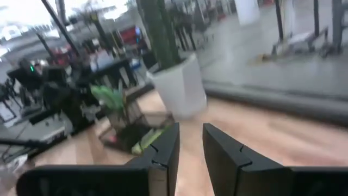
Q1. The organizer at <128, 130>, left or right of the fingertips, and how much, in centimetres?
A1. 13.1 cm left

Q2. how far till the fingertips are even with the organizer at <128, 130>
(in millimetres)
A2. 305 mm

